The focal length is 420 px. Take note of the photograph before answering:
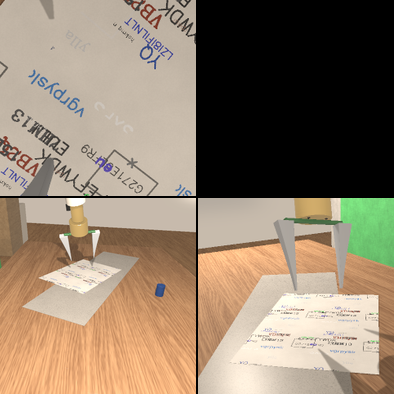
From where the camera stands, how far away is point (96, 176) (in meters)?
0.245

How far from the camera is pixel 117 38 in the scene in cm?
23.3

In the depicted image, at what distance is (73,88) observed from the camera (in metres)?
0.236

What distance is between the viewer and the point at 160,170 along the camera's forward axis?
9.69 inches

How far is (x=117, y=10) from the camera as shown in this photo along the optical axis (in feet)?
0.755
